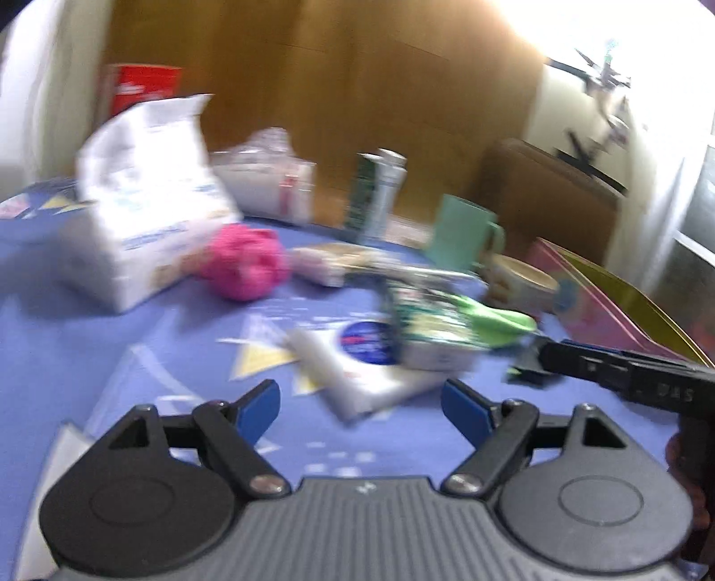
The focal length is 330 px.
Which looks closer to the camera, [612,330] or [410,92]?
[612,330]

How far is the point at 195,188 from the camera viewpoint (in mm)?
242

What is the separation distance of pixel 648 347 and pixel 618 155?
1.621ft

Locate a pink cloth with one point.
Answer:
(243,263)

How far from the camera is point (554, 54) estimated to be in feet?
1.26

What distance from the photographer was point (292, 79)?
1.314 feet

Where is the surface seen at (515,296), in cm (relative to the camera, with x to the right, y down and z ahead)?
(16.5, -1.2, 34.1)

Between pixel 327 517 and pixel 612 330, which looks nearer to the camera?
pixel 327 517

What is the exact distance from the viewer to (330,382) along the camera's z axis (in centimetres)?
18.5

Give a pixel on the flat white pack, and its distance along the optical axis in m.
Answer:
(366, 371), 0.194 m

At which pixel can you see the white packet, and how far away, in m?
[147, 210], 0.188 m

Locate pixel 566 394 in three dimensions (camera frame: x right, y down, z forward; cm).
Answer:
(17.9, 7.7, 25.0)

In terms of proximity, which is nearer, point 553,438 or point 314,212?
point 553,438

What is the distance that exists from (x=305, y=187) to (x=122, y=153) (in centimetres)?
25.9

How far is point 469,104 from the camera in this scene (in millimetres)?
441

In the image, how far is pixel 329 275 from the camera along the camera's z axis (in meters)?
0.28

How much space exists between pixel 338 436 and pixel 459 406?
2.82 inches

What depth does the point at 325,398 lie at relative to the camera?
0.597ft

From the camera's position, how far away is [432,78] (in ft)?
1.36

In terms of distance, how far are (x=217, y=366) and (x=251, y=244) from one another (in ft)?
0.29
